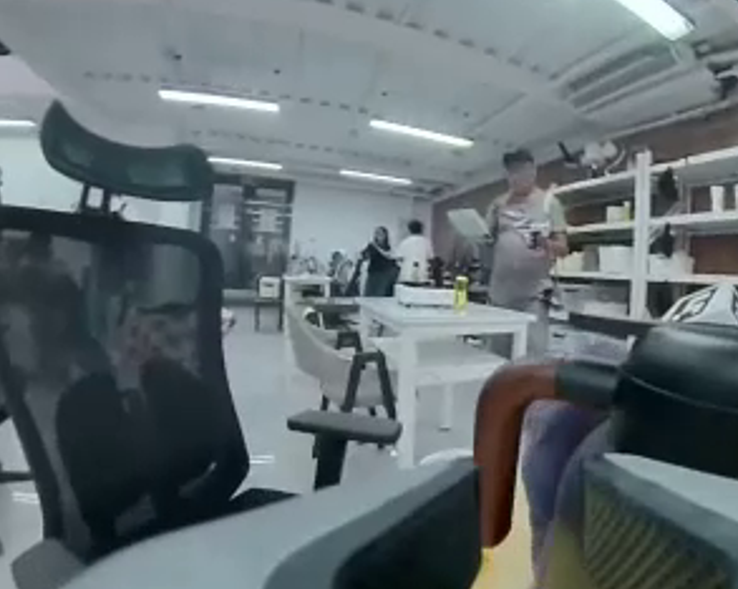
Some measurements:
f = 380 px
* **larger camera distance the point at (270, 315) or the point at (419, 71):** The point at (270, 315)
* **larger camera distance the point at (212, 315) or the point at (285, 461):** The point at (285, 461)
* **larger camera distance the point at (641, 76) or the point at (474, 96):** The point at (474, 96)
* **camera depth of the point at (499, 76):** 10.1 feet
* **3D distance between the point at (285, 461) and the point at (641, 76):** 12.3 feet
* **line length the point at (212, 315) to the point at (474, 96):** 13.4 feet
